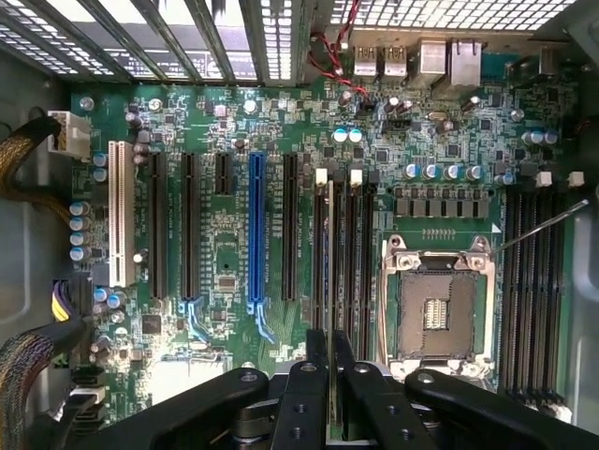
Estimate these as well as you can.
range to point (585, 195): 23 centimeters
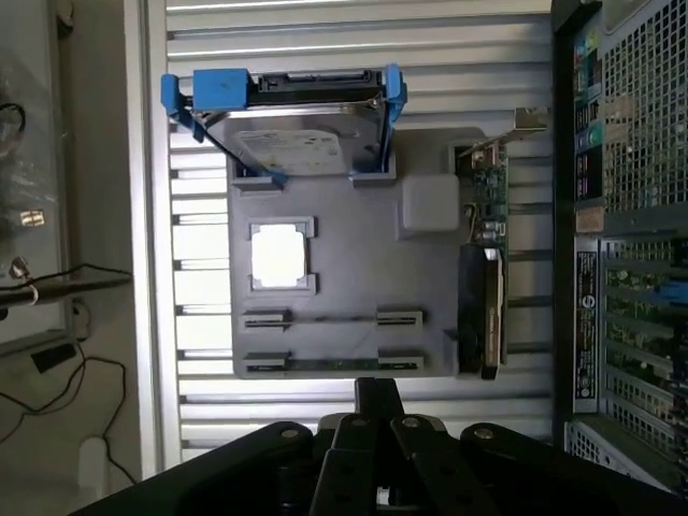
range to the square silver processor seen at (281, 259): 35 centimeters
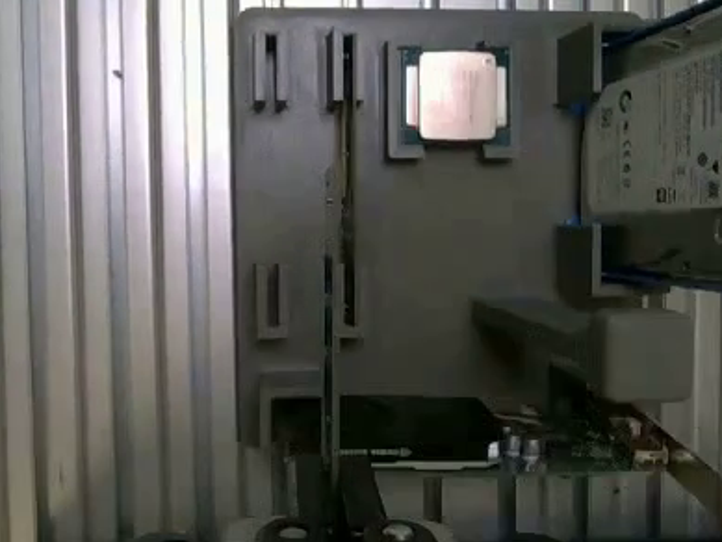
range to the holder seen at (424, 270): 37 centimeters
